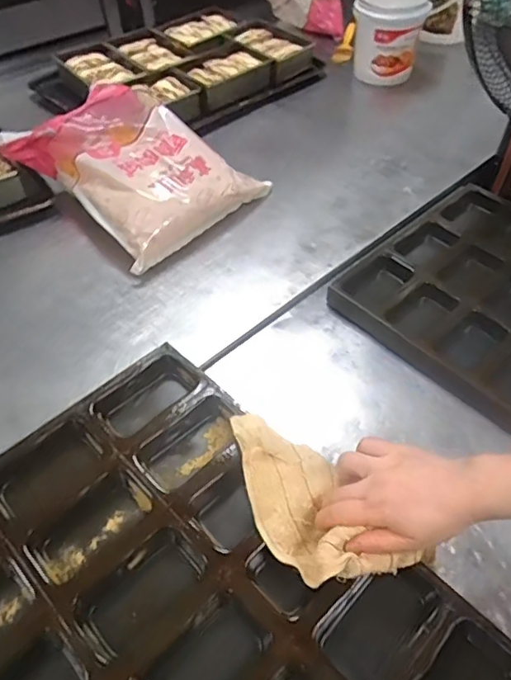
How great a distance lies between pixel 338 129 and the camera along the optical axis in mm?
1078

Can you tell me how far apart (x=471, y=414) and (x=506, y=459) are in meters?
0.271

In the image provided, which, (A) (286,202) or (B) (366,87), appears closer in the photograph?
(A) (286,202)

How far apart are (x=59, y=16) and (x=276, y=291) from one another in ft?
7.660

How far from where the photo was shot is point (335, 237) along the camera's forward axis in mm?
907

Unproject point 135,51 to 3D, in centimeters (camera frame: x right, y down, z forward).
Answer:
(-26.3, -63.4, 118.7)

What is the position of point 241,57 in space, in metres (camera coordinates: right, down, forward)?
(-0.030, -0.628, 1.193)

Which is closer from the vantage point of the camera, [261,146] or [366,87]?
[261,146]

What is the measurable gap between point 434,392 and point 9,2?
2.543 meters

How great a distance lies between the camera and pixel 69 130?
35.14 inches

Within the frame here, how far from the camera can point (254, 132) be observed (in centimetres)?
109.7

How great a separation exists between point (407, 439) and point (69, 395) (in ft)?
1.453

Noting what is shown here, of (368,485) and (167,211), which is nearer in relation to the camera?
(368,485)

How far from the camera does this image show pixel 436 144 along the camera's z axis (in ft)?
3.995

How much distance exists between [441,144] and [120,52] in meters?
0.745

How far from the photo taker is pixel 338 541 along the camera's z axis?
0.465m

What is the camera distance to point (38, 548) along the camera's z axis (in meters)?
0.509

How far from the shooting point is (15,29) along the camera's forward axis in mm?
2404

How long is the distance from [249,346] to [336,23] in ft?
3.213

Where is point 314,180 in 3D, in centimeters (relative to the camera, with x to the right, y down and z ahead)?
(11.1, -30.0, 99.5)

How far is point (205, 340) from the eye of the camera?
763 millimetres

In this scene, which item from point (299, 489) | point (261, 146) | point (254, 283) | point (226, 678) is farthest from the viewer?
point (261, 146)

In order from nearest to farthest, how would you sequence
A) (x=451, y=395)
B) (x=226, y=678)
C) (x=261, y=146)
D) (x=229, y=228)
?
(x=226, y=678) → (x=451, y=395) → (x=229, y=228) → (x=261, y=146)
